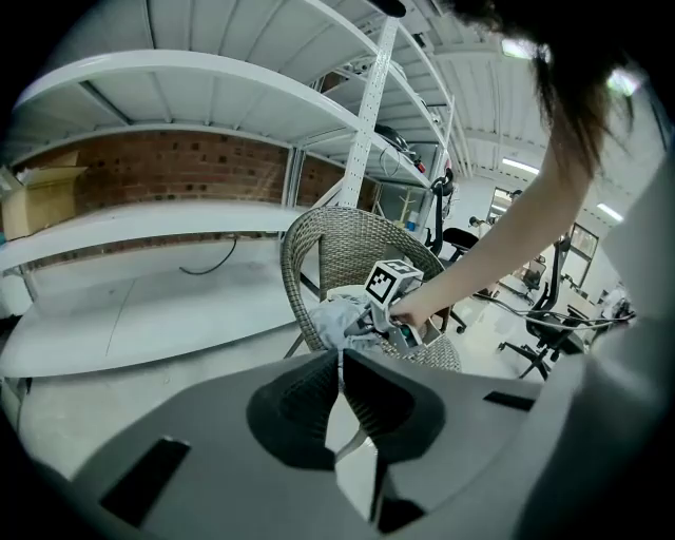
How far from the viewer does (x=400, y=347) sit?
0.821 ft

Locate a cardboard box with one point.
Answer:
[42, 200]

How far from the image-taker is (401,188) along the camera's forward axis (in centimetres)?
140.7

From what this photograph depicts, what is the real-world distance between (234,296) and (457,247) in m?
1.780

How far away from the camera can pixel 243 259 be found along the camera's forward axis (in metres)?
1.019

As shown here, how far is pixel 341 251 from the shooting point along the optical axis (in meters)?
0.500

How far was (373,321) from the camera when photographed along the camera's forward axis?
0.276 metres

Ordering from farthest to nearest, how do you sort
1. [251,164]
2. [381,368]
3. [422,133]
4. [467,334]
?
[467,334]
[422,133]
[251,164]
[381,368]

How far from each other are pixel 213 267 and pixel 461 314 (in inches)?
85.46

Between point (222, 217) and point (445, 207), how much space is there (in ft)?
12.758

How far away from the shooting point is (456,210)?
3246mm

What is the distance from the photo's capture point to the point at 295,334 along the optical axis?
2.720 ft

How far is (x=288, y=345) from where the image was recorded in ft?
2.477

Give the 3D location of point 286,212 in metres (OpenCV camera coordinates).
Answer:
(-0.221, -0.267, 0.672)

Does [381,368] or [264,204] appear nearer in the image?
[381,368]

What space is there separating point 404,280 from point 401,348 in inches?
4.70

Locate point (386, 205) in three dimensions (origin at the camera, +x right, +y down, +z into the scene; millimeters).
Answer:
(540, -711, 1571)

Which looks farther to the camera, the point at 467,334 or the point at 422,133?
the point at 467,334
